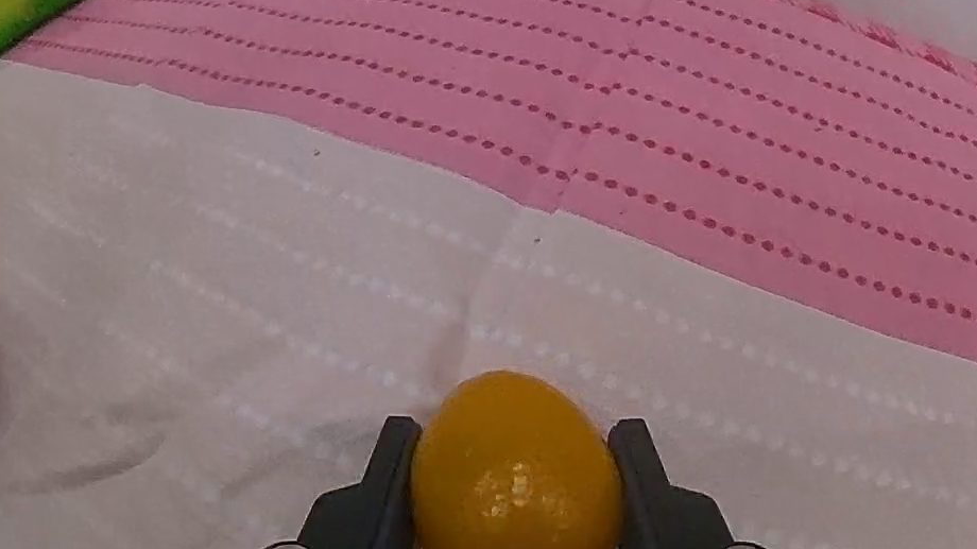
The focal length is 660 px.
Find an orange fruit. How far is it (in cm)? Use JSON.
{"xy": [511, 479], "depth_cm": 9.6}
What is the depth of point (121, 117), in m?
0.19
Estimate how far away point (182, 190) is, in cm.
16.9
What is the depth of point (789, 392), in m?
0.13
